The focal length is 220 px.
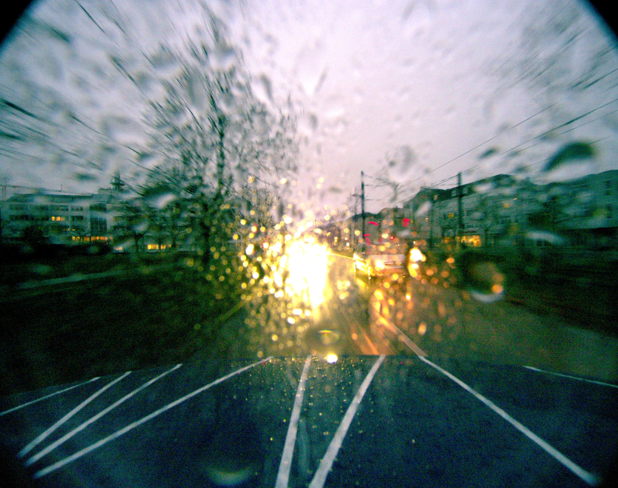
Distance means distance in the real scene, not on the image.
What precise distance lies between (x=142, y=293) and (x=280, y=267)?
906 cm

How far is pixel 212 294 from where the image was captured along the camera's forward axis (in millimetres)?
7064

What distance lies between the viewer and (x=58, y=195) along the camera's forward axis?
77.2 metres

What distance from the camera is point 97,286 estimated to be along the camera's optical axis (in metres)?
9.08

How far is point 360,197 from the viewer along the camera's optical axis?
2090cm

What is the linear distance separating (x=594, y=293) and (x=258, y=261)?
67.0 ft

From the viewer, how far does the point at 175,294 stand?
7.42m

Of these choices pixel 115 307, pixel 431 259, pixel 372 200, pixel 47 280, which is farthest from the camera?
pixel 372 200

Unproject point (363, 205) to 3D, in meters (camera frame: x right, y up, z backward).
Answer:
(5.12, 3.94, -20.89)

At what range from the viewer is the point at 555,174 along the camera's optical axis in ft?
16.9

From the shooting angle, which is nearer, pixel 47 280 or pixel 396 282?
pixel 396 282

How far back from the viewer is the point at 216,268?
51.8 ft

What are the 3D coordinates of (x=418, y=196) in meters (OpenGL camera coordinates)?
(37.87, 17.32, -75.80)

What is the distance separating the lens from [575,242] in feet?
114

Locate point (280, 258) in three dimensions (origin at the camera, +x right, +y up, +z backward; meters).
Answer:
(-3.62, -1.42, -26.45)

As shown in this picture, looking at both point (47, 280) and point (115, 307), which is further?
point (47, 280)

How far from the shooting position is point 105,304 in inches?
245

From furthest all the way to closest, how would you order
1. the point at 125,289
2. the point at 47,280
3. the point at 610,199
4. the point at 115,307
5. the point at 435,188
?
the point at 610,199
the point at 435,188
the point at 47,280
the point at 125,289
the point at 115,307

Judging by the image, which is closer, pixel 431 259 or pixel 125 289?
pixel 125 289

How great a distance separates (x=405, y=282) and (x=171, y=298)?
858cm

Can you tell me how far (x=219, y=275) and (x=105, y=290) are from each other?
187 inches

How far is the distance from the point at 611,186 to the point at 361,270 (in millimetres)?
46086

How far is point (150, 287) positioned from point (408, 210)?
80.1 meters
